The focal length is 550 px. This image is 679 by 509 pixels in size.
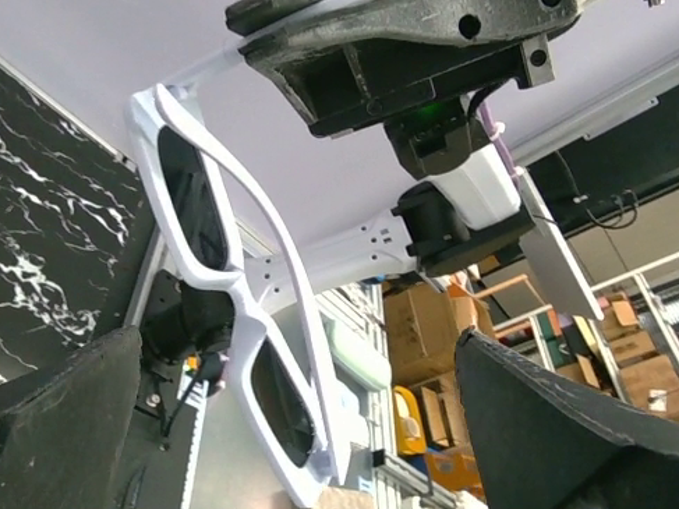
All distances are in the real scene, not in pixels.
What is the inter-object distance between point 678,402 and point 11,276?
3.720m

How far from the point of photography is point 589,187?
958 millimetres

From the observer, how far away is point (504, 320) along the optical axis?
460.9cm

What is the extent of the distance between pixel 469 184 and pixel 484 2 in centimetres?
29.7

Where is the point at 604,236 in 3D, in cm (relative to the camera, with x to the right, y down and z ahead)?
(216.4, -14.6, 459.5)

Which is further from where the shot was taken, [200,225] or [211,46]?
[211,46]

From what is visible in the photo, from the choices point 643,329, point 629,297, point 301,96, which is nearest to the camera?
point 301,96

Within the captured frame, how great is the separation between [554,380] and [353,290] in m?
1.066

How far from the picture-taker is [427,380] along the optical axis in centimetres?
274.0

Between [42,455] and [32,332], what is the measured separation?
516 millimetres

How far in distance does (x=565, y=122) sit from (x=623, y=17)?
0.493 feet

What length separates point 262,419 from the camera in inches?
7.21

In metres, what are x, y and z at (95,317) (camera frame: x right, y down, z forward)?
(-0.281, 0.072, 0.605)

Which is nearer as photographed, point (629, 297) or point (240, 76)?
point (240, 76)

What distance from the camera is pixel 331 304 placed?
1.062 meters

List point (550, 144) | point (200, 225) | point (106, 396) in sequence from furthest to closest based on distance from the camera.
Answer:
point (550, 144)
point (200, 225)
point (106, 396)

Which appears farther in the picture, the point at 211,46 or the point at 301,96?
the point at 211,46

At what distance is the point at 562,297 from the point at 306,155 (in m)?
0.587

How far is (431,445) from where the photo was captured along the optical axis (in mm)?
2647

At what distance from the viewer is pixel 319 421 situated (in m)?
0.196

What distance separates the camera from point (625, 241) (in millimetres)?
4463

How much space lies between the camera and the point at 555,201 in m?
0.996

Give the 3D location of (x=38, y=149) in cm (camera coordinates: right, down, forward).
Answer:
(-37.1, -12.9, 64.4)
